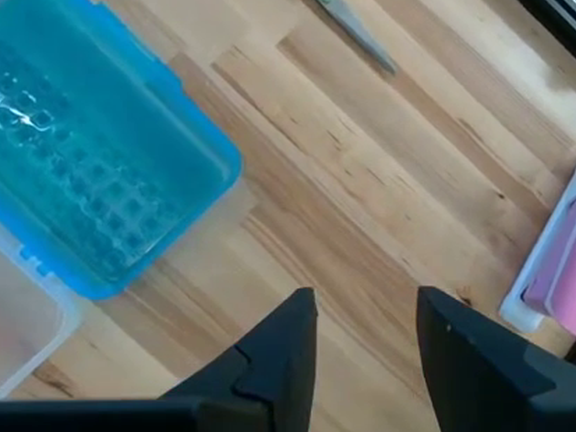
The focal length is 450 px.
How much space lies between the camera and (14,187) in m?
0.32

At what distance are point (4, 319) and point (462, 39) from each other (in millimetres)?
399

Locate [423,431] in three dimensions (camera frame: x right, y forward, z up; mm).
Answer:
(101, 324, -160)

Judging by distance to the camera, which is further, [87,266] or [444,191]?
[444,191]

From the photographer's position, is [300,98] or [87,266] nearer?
[87,266]

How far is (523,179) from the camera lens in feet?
1.18

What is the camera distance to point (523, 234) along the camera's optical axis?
353mm

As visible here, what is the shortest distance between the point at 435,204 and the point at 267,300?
0.15 meters

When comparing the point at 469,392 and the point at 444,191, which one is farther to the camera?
the point at 444,191

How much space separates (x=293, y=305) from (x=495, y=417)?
0.141ft

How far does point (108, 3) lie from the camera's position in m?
0.35

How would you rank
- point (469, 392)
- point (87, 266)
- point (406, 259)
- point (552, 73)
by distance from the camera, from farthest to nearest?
point (552, 73) > point (406, 259) > point (87, 266) > point (469, 392)

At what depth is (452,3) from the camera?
0.38 m

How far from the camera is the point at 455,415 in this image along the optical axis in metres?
0.08

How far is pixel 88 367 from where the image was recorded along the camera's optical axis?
1.016 feet

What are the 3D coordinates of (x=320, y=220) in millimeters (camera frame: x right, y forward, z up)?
(25, 339, -4)

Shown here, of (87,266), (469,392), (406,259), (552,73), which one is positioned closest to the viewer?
(469,392)

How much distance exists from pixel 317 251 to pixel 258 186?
65 millimetres

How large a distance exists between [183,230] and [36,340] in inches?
4.62

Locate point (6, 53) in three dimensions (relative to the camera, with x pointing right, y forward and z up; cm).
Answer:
(-19.4, 33.5, 11.2)

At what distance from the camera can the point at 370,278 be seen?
13.24 inches

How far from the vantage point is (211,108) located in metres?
0.34

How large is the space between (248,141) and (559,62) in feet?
0.92
